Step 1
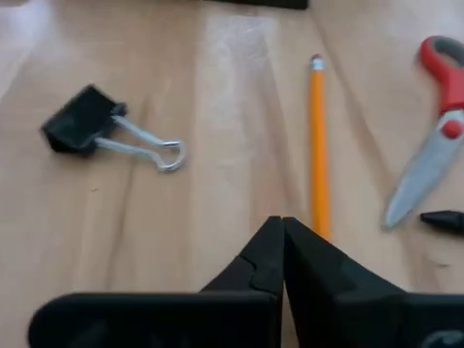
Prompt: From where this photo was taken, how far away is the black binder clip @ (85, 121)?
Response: 5.5 in

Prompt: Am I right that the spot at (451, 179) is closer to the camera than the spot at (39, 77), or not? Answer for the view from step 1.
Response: Yes

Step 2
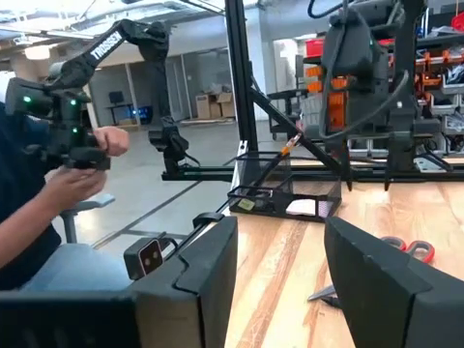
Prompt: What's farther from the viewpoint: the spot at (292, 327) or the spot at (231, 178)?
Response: The spot at (231, 178)

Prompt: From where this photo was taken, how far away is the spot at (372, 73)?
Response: 16.2 in

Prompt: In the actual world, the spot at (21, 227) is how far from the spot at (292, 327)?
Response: 16.2 in

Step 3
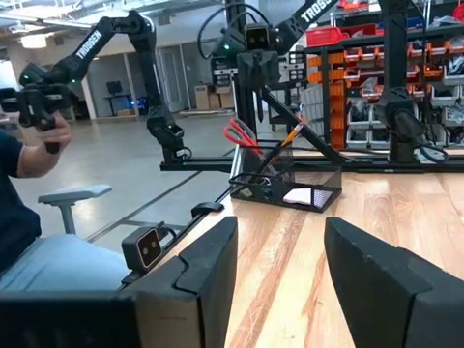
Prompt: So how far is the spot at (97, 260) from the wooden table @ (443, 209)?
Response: 23.5 in

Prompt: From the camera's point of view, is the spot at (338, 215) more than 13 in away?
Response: Yes

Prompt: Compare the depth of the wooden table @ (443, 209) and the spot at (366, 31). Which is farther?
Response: The spot at (366, 31)

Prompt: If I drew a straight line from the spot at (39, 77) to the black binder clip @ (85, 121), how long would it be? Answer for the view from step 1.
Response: 2.5 in

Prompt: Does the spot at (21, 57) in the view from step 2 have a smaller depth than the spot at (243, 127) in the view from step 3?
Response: No

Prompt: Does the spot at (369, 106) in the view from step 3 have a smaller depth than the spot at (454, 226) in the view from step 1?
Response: No

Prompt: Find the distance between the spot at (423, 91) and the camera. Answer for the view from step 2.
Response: 78.1 in

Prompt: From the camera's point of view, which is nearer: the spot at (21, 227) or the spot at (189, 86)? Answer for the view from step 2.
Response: The spot at (21, 227)

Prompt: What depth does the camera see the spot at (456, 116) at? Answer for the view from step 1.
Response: 6.6 in

